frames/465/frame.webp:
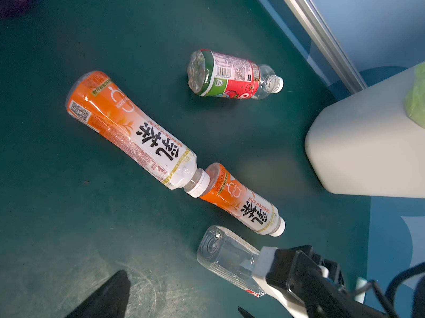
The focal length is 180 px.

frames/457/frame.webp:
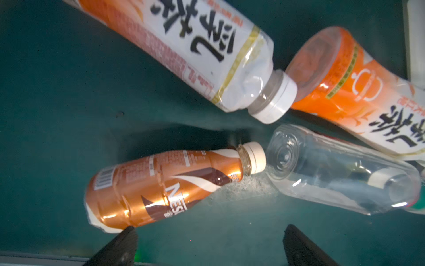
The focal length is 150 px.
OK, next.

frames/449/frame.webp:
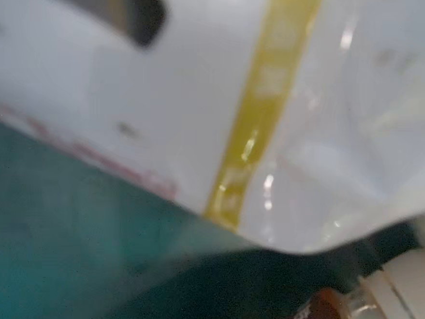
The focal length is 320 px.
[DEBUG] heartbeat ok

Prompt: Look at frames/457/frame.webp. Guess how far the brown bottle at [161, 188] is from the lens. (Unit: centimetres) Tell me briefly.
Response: 12.5cm or so.

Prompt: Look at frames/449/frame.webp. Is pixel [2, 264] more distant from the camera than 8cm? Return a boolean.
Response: true

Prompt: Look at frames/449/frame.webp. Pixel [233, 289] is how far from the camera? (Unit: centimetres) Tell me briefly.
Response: 10.8cm.

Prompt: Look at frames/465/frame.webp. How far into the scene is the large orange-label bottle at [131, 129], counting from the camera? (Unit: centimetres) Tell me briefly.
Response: Looks like 21.1cm.

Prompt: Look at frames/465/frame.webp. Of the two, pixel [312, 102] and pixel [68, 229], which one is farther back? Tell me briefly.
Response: Farther: pixel [312, 102]

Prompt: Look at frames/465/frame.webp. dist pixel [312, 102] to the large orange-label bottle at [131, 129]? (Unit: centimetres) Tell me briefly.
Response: I'd say 50.5cm.

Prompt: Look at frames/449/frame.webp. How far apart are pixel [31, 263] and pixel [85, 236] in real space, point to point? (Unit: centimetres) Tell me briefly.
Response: About 2.7cm.

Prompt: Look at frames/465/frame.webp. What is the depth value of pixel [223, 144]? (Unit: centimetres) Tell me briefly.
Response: Its depth is about 33.8cm.

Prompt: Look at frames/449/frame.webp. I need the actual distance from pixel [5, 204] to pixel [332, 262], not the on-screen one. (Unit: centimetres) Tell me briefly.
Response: They're about 10.6cm apart.

